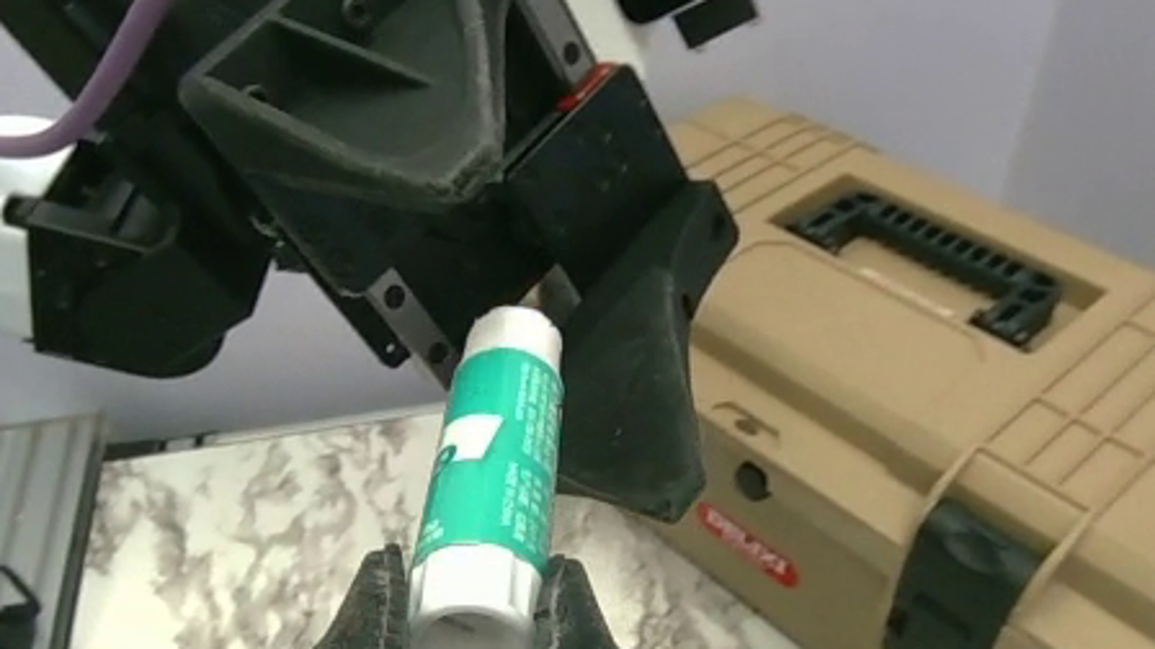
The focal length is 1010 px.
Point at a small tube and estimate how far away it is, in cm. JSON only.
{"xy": [488, 511], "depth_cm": 13.8}
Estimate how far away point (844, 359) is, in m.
0.50
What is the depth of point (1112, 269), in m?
0.54
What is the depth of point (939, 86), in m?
0.74
